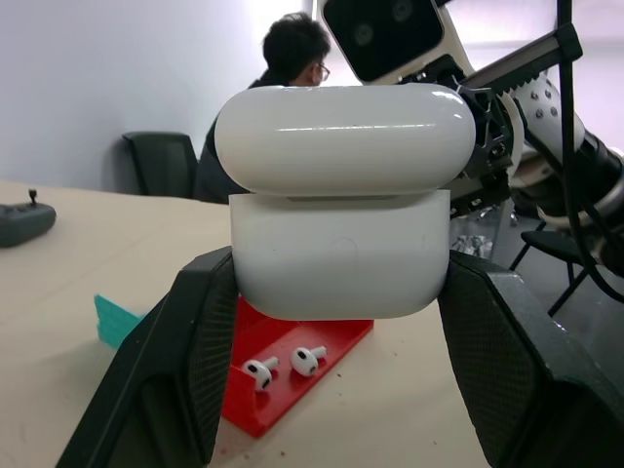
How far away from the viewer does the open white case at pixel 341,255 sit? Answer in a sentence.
In camera coordinates, the open white case at pixel 341,255 has a depth of 0.084 m.

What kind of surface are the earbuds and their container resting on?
A light beige tabletop

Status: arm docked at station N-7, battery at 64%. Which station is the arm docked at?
The arm is docked at station N-7.

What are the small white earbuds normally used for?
They are used for listening to audio.

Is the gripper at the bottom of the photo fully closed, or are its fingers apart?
Its fingers are apart, with a white object between them.

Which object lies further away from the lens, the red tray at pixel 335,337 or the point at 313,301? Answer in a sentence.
In this photo, of the red tray at pixel 335,337 and the point at 313,301, the more distant one is the red tray at pixel 335,337.

